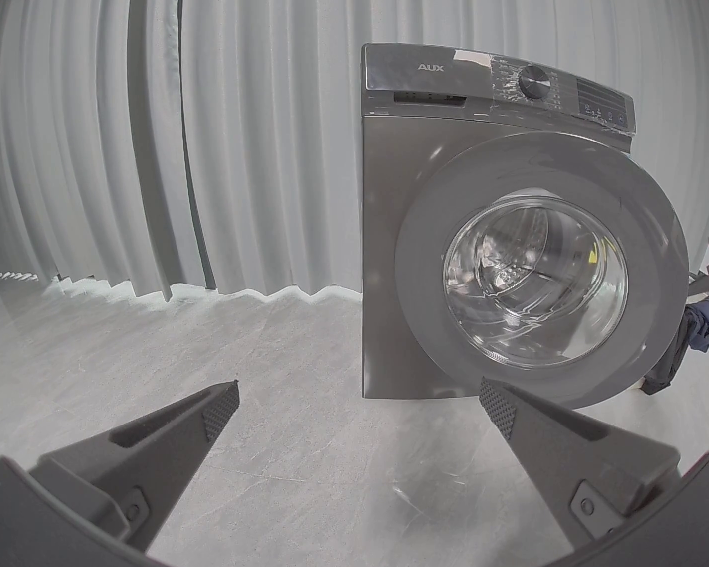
Input: What depth would a depth sensor at the camera report for the machine near <433, 132>, in cm?
Output: 37.6 centimetres
Input: depth from camera for the point at <350, 89>
(Unit: cm)
Output: 76.6 centimetres
Input: Could you estimate how far the point at <166, 337> is from the camera, in cm?
Output: 93.8 centimetres
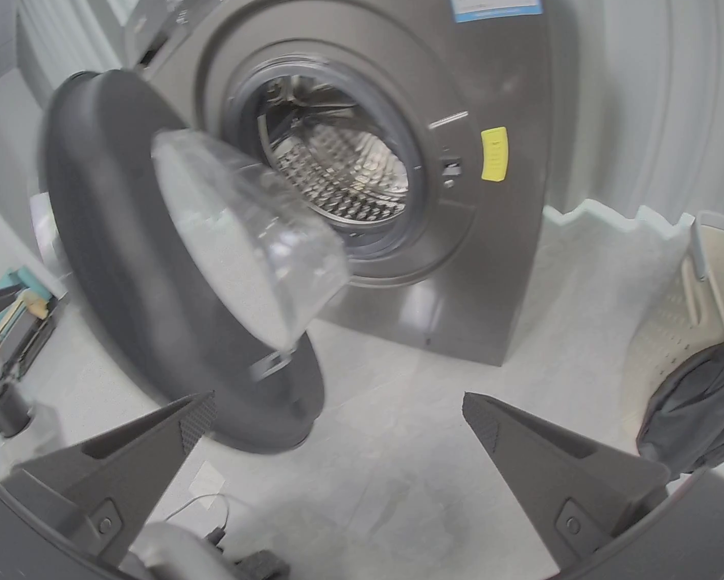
Input: What depth would a depth sensor at the camera report for the point at <557, 250>, in cm?
Output: 69.8 centimetres
Input: depth from camera for the point at <350, 349>
(Unit: cm)
Output: 70.5 centimetres
Input: Could you estimate how far the point at <282, 471> is from the camera, in cm?
Output: 53.3 centimetres
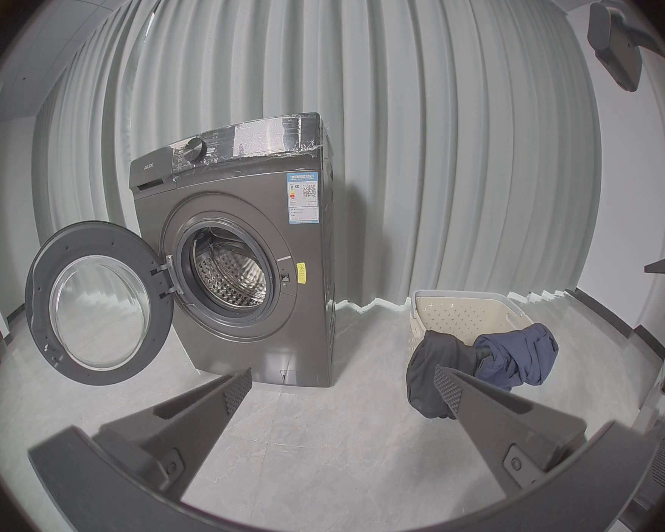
Input: What depth would a depth sensor at the camera report for the drum near <228, 266>, in cm?
Output: 80.9 centimetres
Input: depth from camera for the point at <215, 289>
(Unit: cm)
Output: 64.6 centimetres
Input: Could you estimate how far the point at <482, 283> is from the camera, in cm?
Output: 108.0 centimetres
